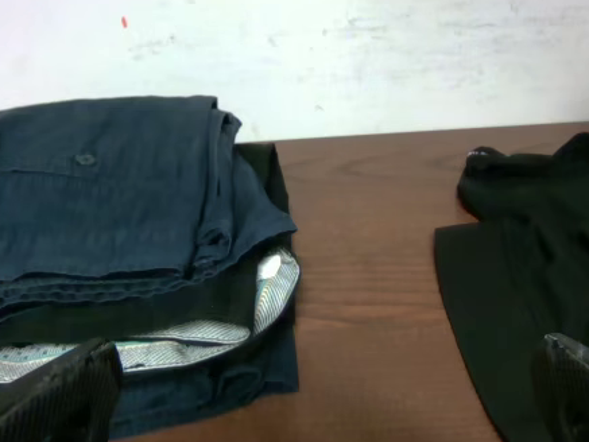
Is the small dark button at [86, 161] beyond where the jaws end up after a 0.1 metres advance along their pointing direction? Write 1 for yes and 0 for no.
1

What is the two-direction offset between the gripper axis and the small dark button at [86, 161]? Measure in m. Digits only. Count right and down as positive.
-0.177, 0.040

